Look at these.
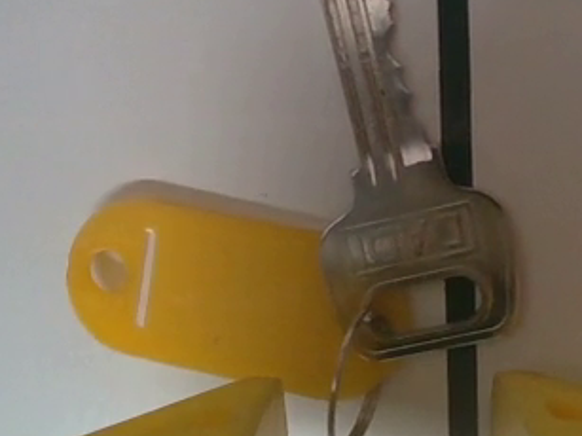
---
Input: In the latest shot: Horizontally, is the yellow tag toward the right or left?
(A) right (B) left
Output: (B) left
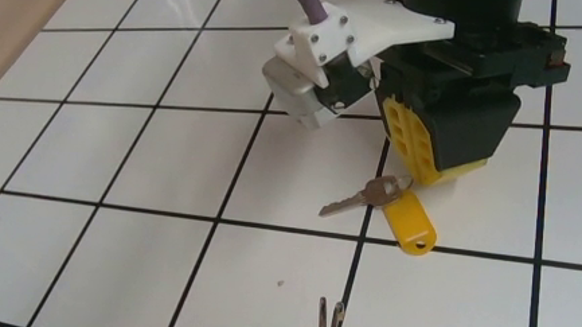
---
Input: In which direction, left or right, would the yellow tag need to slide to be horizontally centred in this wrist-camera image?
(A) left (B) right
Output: (A) left
